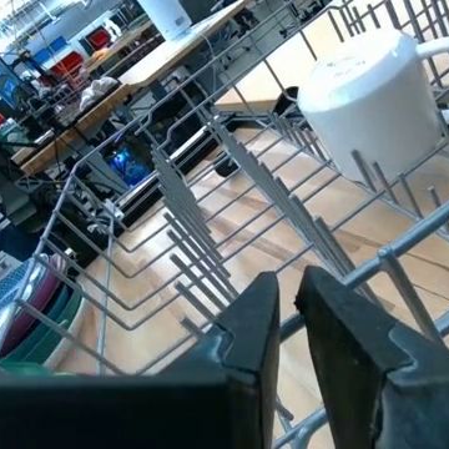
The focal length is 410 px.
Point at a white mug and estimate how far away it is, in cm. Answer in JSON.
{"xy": [364, 97], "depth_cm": 29.4}
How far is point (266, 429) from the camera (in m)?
0.074
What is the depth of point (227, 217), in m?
0.515
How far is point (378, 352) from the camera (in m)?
0.063
